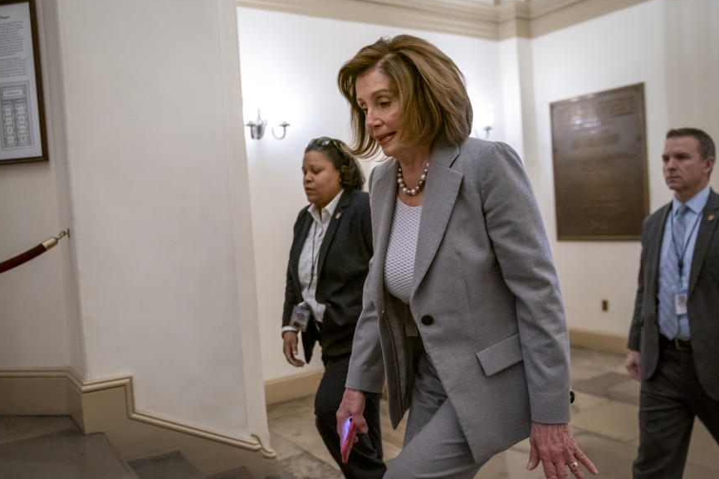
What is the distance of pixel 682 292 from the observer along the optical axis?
2.85 metres

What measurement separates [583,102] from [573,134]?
1.23 feet

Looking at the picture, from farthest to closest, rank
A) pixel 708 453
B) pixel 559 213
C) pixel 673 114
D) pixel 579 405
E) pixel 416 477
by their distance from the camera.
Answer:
pixel 559 213
pixel 673 114
pixel 579 405
pixel 708 453
pixel 416 477

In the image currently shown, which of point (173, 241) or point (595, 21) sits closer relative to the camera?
point (173, 241)

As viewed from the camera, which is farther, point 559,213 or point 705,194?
point 559,213

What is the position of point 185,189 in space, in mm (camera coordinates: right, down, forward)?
(-927, -266, 3255)

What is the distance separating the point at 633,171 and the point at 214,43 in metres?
4.85

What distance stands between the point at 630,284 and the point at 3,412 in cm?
581

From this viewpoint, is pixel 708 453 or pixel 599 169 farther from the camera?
pixel 599 169

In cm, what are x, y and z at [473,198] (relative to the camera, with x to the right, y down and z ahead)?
(31, -11, 164)

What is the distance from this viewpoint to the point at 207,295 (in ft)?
10.9

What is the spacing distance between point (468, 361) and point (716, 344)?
167cm

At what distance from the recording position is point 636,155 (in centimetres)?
641

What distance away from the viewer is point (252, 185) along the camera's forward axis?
546 centimetres

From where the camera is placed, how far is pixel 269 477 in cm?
349

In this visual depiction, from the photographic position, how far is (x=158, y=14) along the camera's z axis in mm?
3170

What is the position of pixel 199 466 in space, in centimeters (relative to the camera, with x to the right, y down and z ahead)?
(-85, 121, 328)

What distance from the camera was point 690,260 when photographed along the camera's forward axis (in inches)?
114

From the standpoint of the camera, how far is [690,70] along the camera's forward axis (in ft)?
19.8

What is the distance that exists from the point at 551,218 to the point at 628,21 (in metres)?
2.32

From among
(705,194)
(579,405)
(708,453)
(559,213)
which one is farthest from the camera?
(559,213)

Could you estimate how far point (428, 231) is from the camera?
1649 mm

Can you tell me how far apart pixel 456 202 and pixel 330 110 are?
436cm
